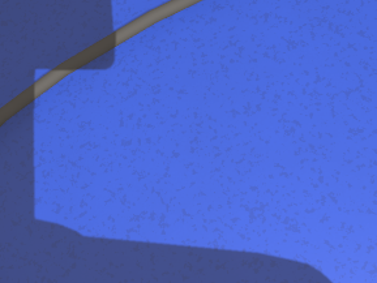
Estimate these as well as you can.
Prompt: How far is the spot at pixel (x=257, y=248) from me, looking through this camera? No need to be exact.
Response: 0.13 m

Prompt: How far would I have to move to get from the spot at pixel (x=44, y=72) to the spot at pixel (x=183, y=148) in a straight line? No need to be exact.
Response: 0.06 m

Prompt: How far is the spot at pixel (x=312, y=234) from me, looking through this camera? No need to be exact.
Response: 0.13 m

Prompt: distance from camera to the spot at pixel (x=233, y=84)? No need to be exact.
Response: 0.16 m

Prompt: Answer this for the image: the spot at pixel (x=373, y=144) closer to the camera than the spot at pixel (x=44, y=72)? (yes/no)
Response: yes

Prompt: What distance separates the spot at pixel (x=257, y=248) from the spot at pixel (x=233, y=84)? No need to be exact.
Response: 0.05 m

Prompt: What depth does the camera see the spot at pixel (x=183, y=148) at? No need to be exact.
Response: 0.15 m

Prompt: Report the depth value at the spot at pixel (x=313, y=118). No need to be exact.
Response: 0.15 m

